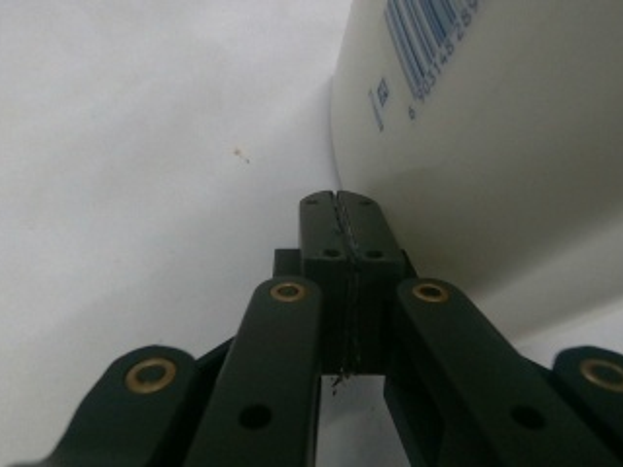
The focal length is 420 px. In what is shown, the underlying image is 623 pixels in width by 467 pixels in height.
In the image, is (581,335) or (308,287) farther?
(581,335)

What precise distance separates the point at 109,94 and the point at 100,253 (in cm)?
5.0

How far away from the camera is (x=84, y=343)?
99 mm

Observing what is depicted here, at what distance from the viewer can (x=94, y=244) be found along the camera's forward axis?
10.8 cm

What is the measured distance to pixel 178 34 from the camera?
13.6 cm

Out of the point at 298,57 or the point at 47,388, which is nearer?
the point at 47,388

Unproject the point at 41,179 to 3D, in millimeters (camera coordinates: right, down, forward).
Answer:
(-73, -14, 113)

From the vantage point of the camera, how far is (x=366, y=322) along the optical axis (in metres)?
0.080

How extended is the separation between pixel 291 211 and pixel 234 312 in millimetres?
32

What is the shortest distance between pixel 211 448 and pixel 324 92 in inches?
4.43

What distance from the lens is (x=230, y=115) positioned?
0.416 ft

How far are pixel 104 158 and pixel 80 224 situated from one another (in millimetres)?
20

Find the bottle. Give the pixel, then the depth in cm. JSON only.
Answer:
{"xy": [526, 146], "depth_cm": 5.8}

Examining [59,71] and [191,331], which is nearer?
[191,331]

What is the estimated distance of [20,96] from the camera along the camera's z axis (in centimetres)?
12.2

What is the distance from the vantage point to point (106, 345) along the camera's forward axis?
100mm

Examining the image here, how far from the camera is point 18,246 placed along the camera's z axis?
0.106m

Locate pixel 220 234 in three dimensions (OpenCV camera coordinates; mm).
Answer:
(-24, 0, 113)
